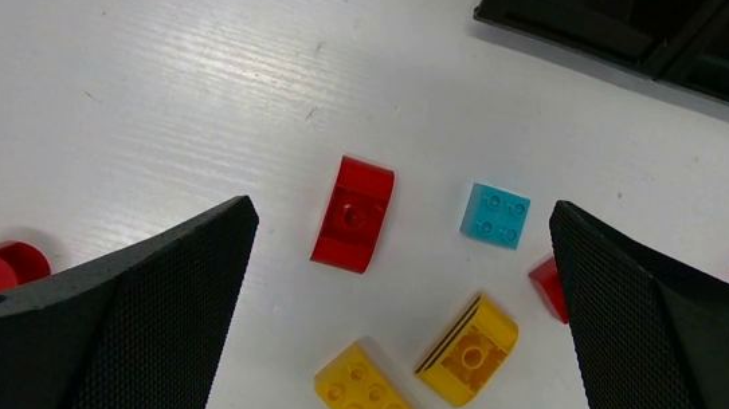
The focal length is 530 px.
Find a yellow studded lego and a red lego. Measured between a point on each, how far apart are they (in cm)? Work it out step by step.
Yellow studded lego: pixel (352, 385), depth ≈ 29.0 cm
Red lego: pixel (356, 213), depth ≈ 29.0 cm
Gap across the image ≈ 9.6 cm
Depth gap = 29.0 - 29.0 = 0.0 cm
Straight-line distance = √(gap across the image² + depth gap²) = √(9.6² + 0.0²) = 9.6 cm
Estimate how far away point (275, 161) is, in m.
0.30
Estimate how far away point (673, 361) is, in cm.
7.8
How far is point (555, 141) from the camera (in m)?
0.34
